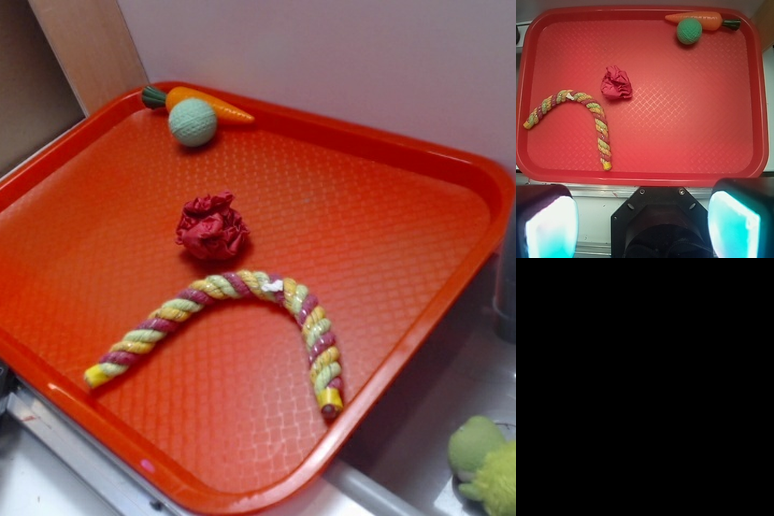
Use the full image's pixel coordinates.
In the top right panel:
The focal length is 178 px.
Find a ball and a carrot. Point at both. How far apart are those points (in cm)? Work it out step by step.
Ball: pixel (689, 31), depth ≈ 28.3 cm
Carrot: pixel (701, 20), depth ≈ 29.0 cm
Difference in the image plane ≈ 3.4 cm
Depth difference = 29.0 - 28.3 = 0.7 cm
Total distance = √(difference in the image plane² + depth difference²) = √(3.4² + 0.7²) = 3.5 cm
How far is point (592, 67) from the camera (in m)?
0.304
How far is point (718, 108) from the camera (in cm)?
29.5
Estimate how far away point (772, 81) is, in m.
0.300
